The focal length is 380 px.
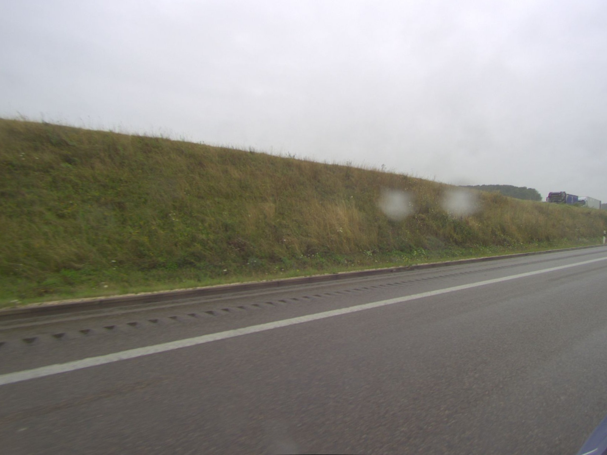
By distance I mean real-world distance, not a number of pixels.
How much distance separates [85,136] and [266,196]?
23.5ft

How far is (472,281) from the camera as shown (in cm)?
967

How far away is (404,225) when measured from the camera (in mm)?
19308

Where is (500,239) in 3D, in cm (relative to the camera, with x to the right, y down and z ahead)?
(1296, 75, 2417)

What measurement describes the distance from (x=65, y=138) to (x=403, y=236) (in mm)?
14479

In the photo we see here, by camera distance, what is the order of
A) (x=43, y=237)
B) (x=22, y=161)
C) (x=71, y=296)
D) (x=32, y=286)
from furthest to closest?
1. (x=22, y=161)
2. (x=43, y=237)
3. (x=32, y=286)
4. (x=71, y=296)

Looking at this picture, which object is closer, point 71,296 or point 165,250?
point 71,296

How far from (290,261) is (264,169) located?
6769 mm

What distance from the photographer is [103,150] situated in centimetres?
1411

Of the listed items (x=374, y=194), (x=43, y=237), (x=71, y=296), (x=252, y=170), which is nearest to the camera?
(x=71, y=296)

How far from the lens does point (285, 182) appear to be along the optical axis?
18485 millimetres

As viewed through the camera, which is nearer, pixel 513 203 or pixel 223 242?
pixel 223 242

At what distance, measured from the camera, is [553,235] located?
29712 mm

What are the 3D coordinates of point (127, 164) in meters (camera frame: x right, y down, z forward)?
(-6.53, -2.25, 14.34)

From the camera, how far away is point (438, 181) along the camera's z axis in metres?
30.5

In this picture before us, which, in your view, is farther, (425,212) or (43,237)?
(425,212)

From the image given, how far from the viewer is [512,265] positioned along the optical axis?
525 inches

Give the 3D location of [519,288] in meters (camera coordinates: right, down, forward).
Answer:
(5.08, 1.38, 8.61)

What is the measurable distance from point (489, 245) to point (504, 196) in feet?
42.6

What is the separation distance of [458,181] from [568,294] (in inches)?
950

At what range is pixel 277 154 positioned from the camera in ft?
68.8

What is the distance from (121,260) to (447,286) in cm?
855

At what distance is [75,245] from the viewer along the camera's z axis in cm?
1007
